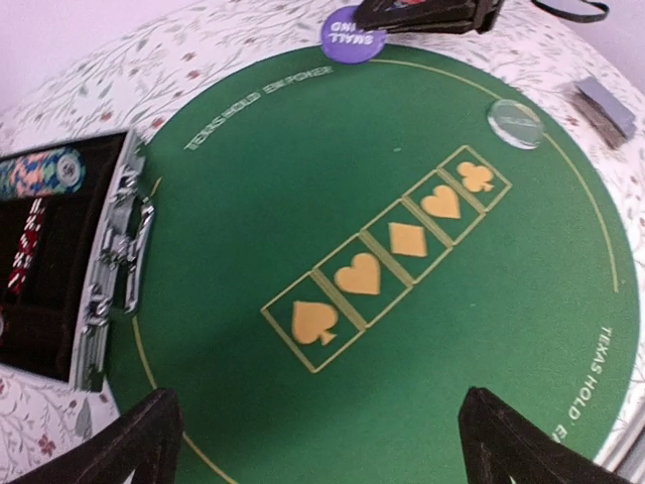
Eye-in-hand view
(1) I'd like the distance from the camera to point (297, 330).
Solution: 21.8 cm
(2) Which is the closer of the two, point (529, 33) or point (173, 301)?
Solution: Point (173, 301)
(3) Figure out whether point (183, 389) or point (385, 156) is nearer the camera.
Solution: Point (183, 389)
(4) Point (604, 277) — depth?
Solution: 23.1 cm
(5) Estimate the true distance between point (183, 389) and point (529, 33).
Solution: 60.5 cm
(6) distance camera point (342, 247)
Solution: 24.2 cm
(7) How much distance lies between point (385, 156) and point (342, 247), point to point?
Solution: 9.0 cm
